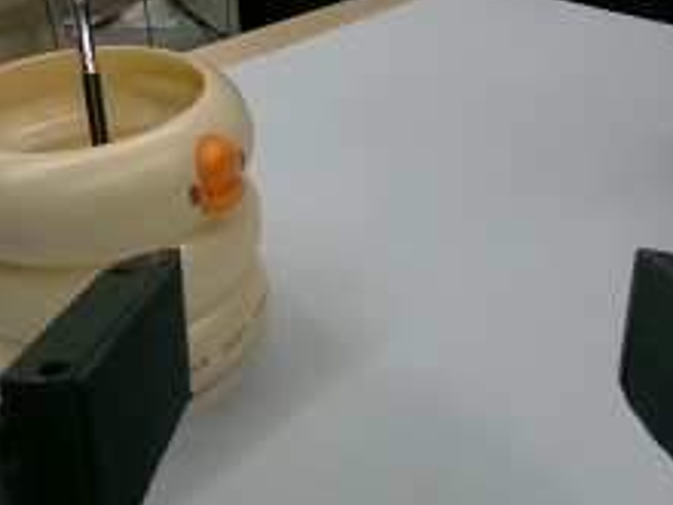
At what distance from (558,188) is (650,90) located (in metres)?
0.154

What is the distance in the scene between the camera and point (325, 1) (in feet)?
4.857

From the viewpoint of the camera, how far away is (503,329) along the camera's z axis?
26.2cm

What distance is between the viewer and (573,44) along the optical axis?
51.0 centimetres

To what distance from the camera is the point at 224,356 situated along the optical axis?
8.92 inches

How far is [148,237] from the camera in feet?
0.600

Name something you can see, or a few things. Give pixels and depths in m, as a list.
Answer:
- cup (93,209): 0.175 m
- brush (87,56): 0.227 m

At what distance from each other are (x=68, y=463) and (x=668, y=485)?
195mm

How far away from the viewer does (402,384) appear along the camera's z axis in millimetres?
239

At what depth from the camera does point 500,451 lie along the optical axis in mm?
216

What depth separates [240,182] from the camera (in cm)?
19.6

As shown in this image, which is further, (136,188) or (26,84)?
(26,84)

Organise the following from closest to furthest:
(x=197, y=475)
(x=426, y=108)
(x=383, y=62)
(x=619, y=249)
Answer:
1. (x=197, y=475)
2. (x=619, y=249)
3. (x=426, y=108)
4. (x=383, y=62)

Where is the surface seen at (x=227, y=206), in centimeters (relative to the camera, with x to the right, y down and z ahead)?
(-3.1, -1.3, 19.3)

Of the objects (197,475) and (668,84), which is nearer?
(197,475)

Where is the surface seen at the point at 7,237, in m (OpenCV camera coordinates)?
(-0.088, -0.004, 0.178)

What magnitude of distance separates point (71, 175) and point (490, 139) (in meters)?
0.272
